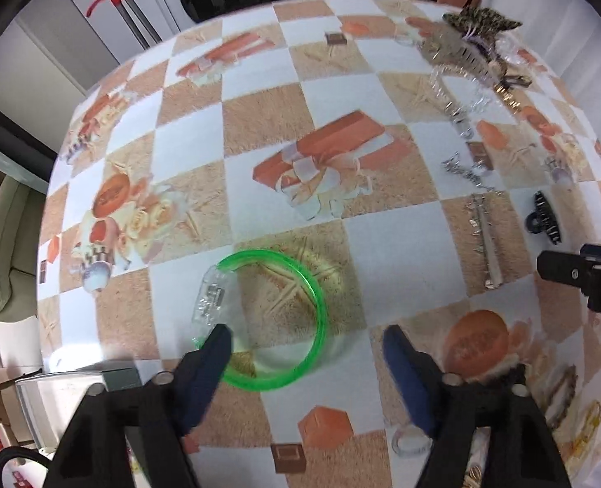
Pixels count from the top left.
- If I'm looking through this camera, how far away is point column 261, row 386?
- 11.8 cm.
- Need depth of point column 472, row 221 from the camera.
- 13.8 cm.
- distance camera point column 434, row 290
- 13.1 cm.
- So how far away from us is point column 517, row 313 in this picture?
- 11.9 cm.
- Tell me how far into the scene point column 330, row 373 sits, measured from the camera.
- 12.6 cm.
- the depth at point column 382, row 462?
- 10.6 cm.
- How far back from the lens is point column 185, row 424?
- 5.6 cm.
